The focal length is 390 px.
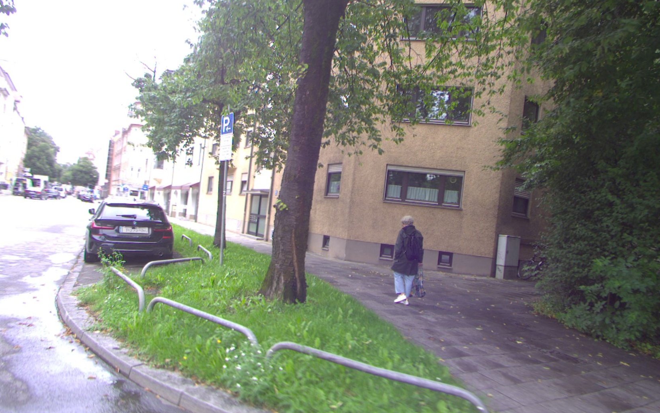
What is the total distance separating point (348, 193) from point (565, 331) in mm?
8921

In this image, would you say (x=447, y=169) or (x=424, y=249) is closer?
(x=424, y=249)

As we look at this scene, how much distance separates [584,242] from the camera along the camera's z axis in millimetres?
6881

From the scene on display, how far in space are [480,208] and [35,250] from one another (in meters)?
12.6

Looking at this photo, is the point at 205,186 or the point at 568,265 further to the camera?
the point at 205,186

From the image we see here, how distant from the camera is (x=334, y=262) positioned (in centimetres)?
1272

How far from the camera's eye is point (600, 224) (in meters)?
6.88

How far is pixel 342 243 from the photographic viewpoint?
14394 millimetres

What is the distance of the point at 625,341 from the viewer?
5.85 meters

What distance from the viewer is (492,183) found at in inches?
518

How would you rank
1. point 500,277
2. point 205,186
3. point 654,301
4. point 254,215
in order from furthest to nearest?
1. point 205,186
2. point 254,215
3. point 500,277
4. point 654,301

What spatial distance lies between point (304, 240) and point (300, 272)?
422 millimetres

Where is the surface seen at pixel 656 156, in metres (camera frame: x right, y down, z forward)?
(5.03, -0.74, 6.00)

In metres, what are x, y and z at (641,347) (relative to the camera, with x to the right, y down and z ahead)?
(4.71, 2.04, 5.80)

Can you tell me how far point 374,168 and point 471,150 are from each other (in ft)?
11.0

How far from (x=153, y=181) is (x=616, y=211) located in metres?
55.3

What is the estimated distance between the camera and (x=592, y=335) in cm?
630

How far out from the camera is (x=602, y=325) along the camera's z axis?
647 centimetres

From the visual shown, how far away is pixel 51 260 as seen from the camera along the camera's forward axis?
8476 millimetres

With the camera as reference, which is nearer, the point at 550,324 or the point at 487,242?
the point at 550,324

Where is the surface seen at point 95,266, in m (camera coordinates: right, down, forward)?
(-4.95, 1.21, 8.40)

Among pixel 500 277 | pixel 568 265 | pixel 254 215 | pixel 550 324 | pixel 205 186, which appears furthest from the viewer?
pixel 205 186

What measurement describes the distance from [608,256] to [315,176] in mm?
5655
